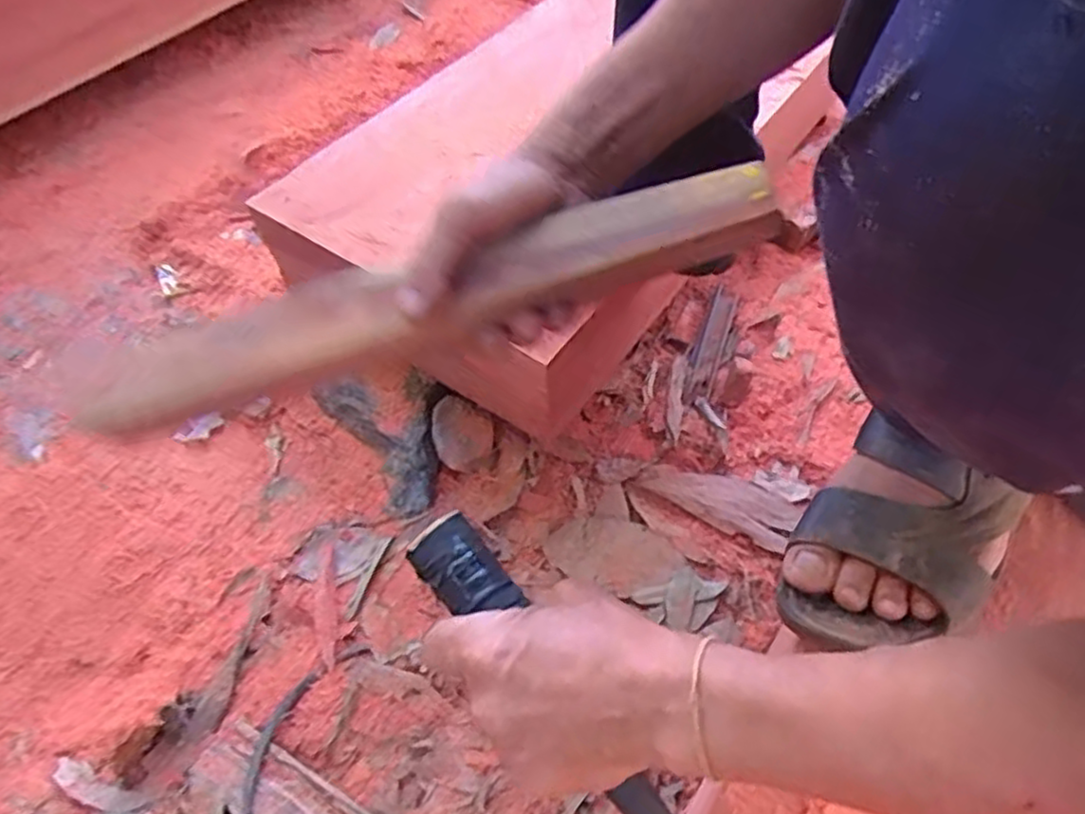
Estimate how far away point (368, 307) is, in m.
0.373
